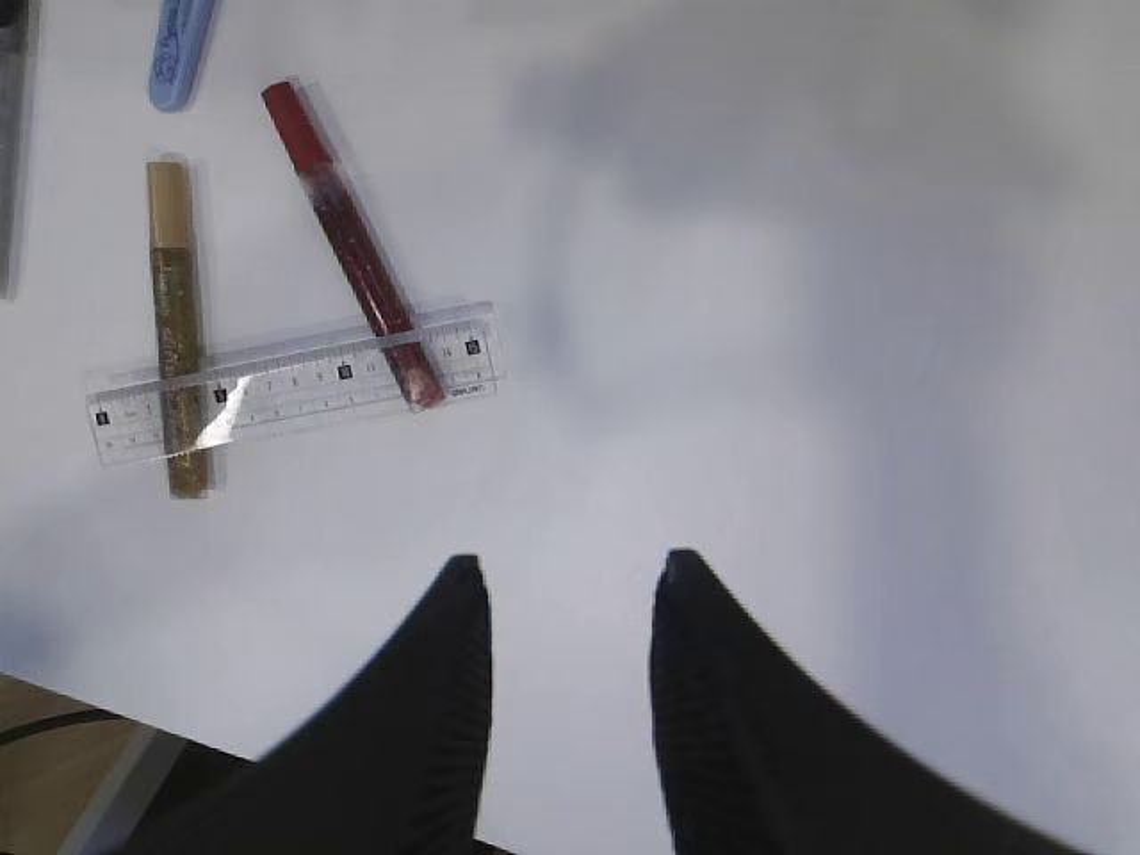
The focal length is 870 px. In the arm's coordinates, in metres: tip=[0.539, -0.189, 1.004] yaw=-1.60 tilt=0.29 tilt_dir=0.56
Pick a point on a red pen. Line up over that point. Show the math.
Red pen: at (330, 196)
Spot straight below the gripper: (643, 359)
Gap right in the image ≈ -0.117 m
Gap up in the image ≈ 0.059 m
Image right, in the arm's axes = (cos(yaw), sin(yaw)) = (cos(-1.60), sin(-1.60)) = (-0.029, -1.000)
Image up, in the arm's axes = (-sin(yaw), cos(yaw)) = (1.000, -0.029)
Move = gap right × image right + gap up × image up = -0.117 × (-0.029, -1.000) + 0.059 × (1.000, -0.029) = (0.062, 0.115) m
New position = tip + move = (0.539, -0.189) + (0.062, 0.115) = (0.601, -0.074) m
Distance to move = √(0.062² + 0.115²) = 0.131 m
Lined up to begin with (within 0.02 m)? 0.131 ≥ 0.02, so no
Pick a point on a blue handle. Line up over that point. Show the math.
Blue handle: at (184, 25)
Spot straight below the gripper: (643, 359)
Gap right in the image ≈ -0.174 m
Gap up in the image ≈ 0.121 m
Image right, in the arm's axes = (cos(yaw), sin(yaw)) = (cos(-1.60), sin(-1.60)) = (-0.029, -1.000)
Image up, in the arm's axes = (-sin(yaw), cos(yaw)) = (1.000, -0.029)
Move = gap right × image right + gap up × image up = -0.174 × (-0.029, -1.000) + 0.121 × (1.000, -0.029) = (0.126, 0.170) m
New position = tip + move = (0.539, -0.189) + (0.126, 0.170) = (0.665, -0.019) m
Distance to move = √(0.126² + 0.170²) = 0.212 m
Lined up to begin with (within 0.02 m)? 0.212 ≥ 0.02, so no
